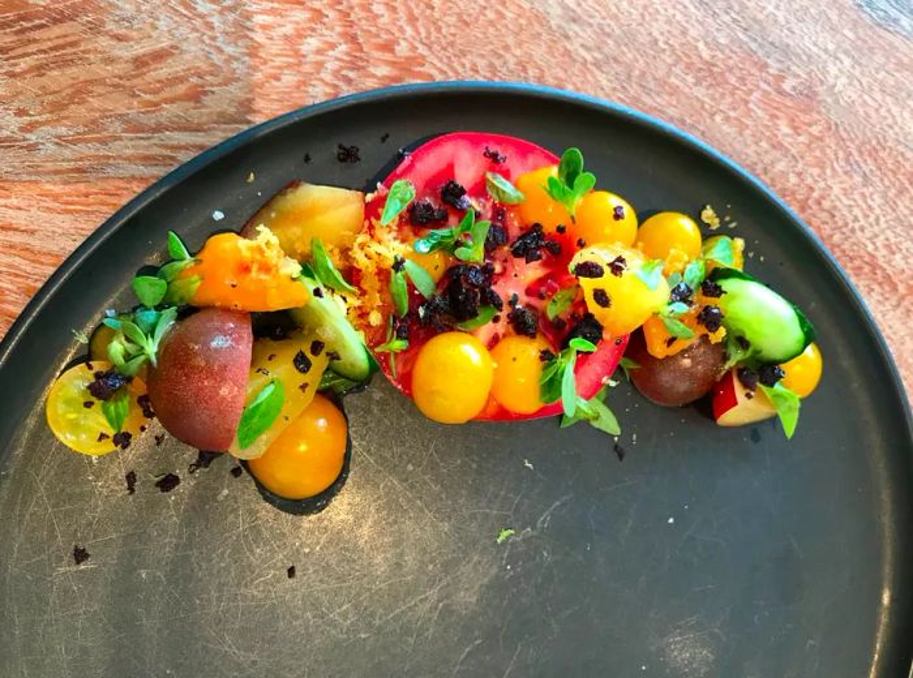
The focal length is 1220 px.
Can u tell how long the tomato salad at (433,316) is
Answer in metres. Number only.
0.195
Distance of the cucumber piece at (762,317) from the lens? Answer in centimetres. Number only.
32.7
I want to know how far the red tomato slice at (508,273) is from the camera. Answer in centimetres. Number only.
32.5
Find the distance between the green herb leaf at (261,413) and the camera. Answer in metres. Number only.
0.305
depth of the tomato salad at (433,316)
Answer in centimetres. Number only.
32.0
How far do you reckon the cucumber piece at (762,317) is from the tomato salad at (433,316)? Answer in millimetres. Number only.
88
